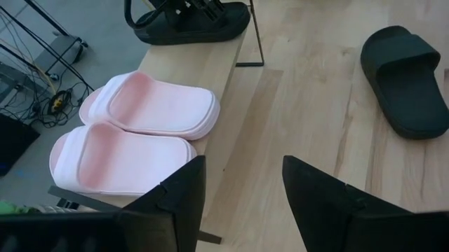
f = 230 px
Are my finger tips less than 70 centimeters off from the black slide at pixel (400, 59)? Yes
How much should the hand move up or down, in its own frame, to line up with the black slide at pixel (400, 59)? 3.5 centimeters up
